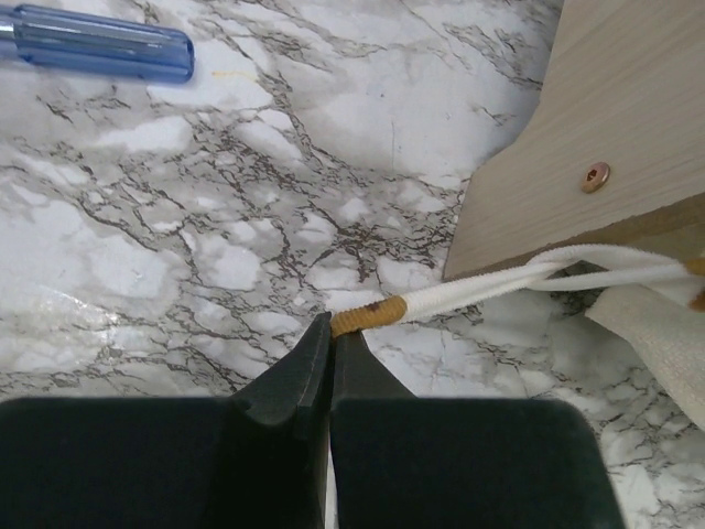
How far apart are the spot at pixel (618, 366) and the spot at pixel (581, 370) in real space, point to point?

3.2 centimeters

does the spot at pixel (618, 366) sit closer to the lens than the spot at pixel (29, 301) does

no

How distant is the spot at pixel (29, 301) from the spot at pixel (313, 341)?

13.2 centimeters

